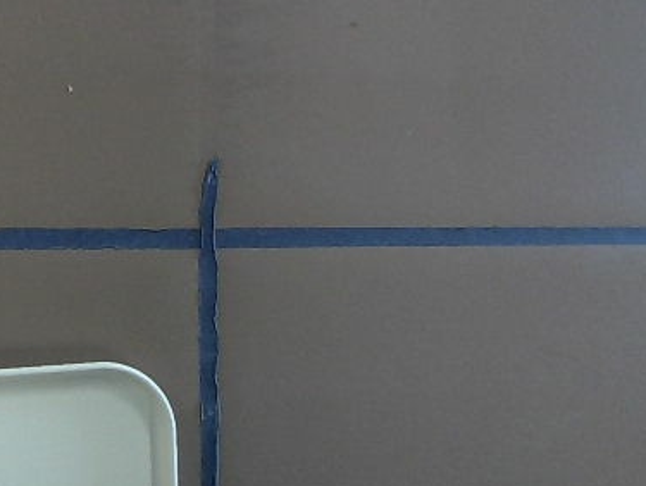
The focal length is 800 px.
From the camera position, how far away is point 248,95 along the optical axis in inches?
15.68

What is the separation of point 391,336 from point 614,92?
0.192 m

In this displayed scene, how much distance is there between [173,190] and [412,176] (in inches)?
5.01

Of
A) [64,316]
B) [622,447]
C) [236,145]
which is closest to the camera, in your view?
[64,316]

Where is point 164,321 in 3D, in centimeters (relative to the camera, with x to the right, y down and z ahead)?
(-7.6, 3.8, 38.2)

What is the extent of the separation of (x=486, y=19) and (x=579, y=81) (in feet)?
0.214

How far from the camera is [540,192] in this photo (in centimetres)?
45.2

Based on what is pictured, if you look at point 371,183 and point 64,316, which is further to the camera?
point 371,183

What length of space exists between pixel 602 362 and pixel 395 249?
0.450ft

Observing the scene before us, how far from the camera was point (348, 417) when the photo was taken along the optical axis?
0.413m

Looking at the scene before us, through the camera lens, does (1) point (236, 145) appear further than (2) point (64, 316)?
Yes

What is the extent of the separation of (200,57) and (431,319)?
180 mm

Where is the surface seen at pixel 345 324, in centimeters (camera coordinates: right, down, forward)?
(1.1, 4.2, 41.3)

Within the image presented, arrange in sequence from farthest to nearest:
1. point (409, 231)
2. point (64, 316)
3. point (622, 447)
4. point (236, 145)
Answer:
point (622, 447), point (409, 231), point (236, 145), point (64, 316)

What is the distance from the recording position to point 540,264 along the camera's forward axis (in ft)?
1.481

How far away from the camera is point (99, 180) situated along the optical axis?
37.3 centimetres

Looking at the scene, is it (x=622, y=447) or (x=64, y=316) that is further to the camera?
(x=622, y=447)

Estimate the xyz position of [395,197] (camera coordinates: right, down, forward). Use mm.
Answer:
(37, -24, 424)

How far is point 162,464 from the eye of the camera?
1.237 feet

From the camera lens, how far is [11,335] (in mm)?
358

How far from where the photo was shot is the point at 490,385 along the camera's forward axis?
44.0cm

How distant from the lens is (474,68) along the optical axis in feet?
1.445

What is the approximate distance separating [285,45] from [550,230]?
177 mm
